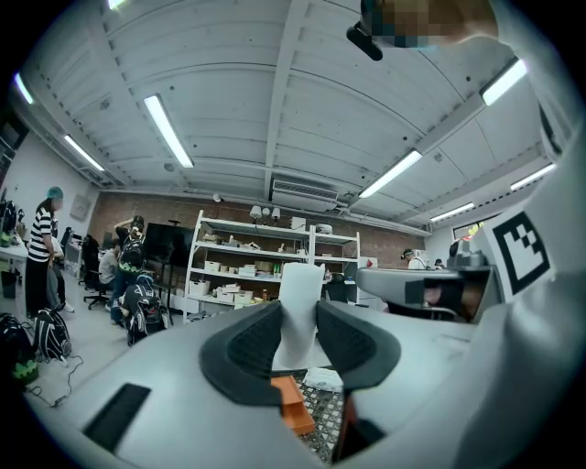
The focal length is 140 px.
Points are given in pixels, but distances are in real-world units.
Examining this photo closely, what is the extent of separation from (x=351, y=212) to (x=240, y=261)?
265.3cm

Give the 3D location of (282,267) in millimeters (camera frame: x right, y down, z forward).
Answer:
(-235, 617, 2442)

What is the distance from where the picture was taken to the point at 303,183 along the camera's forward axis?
2.603m

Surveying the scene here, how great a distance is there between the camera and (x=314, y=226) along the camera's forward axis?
250.0cm

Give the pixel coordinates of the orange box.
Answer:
[293, 403]

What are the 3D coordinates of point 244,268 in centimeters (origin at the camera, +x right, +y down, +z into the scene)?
(-80.2, 54.7, 204.2)

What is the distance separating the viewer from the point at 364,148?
170.4 centimetres

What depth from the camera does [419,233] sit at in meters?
3.600

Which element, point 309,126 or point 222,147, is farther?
point 222,147

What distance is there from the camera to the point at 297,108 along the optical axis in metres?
1.272

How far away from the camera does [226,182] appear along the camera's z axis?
2.825 m

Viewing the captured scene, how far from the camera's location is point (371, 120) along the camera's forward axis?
1.264 meters

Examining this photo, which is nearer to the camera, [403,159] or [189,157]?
[403,159]

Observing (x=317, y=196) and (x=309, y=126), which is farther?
(x=317, y=196)

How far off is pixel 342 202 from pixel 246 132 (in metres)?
2.556

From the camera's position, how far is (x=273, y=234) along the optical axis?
2655 millimetres

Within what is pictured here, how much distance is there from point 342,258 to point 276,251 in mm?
1356

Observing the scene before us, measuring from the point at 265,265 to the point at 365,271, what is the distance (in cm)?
233.5
